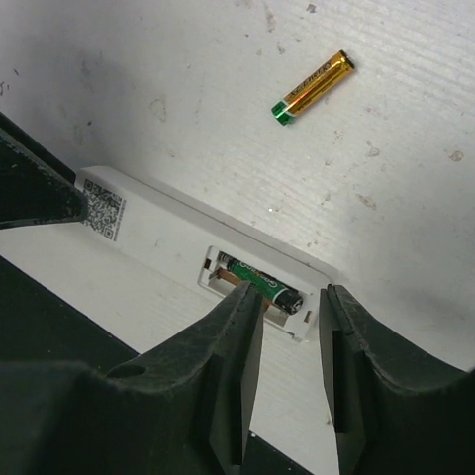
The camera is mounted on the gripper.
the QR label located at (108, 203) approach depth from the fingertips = 3.1 inches
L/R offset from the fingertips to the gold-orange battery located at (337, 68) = right 0.8 inches
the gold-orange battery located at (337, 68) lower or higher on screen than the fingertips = higher
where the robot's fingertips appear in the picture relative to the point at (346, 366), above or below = above
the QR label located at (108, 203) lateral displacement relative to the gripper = left 3.9 inches
